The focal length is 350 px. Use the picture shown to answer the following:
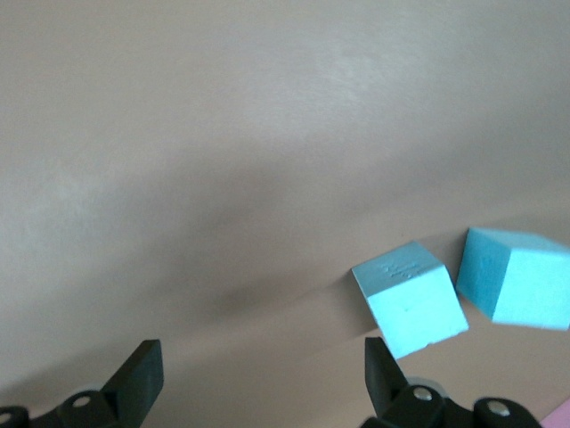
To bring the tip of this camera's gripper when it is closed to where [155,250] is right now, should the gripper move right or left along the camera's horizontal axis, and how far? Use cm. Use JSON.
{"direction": "left", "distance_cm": 10.3}

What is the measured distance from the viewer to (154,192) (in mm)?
286

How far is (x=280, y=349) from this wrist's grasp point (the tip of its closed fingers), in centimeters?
17.2

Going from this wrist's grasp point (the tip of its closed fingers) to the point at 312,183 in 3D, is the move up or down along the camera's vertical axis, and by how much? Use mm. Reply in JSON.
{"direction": "up", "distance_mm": 86}

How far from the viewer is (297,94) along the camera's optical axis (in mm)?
271

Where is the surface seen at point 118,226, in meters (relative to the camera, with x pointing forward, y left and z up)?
(0.293, 0.144, -0.010)

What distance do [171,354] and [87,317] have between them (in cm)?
8.3

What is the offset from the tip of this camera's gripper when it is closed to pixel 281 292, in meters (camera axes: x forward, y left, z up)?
(0.146, -0.006, -0.010)

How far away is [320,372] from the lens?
33.0 cm

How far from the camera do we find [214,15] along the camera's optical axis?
25.6 centimetres

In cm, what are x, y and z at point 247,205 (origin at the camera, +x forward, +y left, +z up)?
(29.1, 3.4, 0.8)

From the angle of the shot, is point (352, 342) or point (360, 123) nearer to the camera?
point (360, 123)

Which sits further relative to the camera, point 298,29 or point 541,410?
point 541,410

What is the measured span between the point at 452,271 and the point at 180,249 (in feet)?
0.80

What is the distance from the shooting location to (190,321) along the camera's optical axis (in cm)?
31.4

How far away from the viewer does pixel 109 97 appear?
0.881ft

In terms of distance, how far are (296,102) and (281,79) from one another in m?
0.02

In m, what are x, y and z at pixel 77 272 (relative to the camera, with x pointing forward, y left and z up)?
(0.302, 0.184, -0.050)

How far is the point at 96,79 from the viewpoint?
26.5 centimetres

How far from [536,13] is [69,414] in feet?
1.20

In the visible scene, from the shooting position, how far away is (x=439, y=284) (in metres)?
0.25

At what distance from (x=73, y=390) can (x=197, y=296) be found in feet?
0.53

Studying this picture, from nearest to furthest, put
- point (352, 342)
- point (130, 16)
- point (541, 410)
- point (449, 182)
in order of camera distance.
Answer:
point (130, 16) < point (449, 182) < point (352, 342) < point (541, 410)

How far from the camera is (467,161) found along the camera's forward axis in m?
0.28

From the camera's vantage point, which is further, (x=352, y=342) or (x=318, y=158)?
(x=352, y=342)

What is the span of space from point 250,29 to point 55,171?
195 millimetres

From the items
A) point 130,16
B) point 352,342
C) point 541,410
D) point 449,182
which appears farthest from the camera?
point 541,410
